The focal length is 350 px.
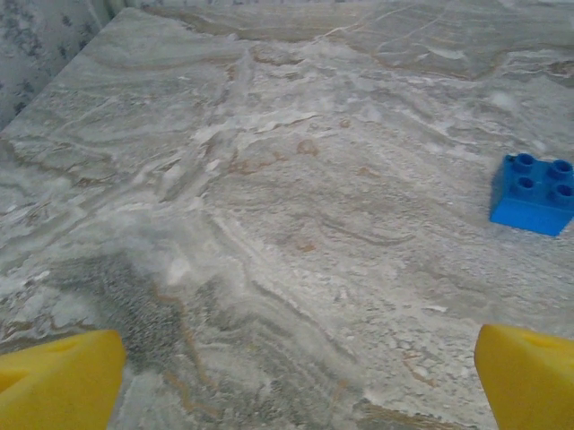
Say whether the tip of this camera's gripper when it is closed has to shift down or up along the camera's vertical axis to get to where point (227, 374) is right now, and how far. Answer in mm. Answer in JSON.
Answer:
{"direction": "down", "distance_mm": 32}

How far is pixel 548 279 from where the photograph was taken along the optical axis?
15.9cm

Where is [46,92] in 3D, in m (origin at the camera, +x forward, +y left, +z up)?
(0.297, 0.210, 0.105)

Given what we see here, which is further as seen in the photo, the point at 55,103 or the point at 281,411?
the point at 55,103

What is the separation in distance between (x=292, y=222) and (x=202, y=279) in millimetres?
56

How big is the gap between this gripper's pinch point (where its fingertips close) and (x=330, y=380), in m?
0.060

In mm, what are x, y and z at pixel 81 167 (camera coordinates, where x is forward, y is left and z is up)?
(235, 141, 32)

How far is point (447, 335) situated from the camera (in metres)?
0.149

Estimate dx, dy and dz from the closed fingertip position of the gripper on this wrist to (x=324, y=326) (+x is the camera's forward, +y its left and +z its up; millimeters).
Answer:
(63, -13, -14)

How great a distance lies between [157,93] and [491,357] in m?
0.285

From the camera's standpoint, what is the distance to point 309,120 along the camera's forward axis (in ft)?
0.804

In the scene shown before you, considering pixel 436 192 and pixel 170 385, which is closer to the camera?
pixel 170 385

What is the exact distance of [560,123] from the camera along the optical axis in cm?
22.2

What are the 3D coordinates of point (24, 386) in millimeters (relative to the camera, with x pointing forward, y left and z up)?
(64, 49, -31)

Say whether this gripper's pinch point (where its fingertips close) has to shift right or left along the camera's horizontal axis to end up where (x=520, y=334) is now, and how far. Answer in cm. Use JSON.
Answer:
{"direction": "right", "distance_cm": 5.2}

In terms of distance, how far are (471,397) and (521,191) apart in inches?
3.78

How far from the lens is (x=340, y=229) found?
187mm

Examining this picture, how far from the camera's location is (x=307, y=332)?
154 mm

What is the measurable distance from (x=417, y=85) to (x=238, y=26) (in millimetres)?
191

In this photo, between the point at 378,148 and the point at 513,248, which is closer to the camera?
the point at 513,248

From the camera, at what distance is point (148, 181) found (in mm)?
221

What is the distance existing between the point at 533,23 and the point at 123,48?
1.223 ft

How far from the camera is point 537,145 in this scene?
0.212 meters

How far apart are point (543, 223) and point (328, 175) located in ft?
0.370

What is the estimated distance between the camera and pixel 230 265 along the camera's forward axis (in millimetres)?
179

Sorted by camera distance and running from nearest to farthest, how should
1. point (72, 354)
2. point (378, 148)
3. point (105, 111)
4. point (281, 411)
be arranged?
point (72, 354)
point (281, 411)
point (378, 148)
point (105, 111)

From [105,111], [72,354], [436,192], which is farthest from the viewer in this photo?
[105,111]
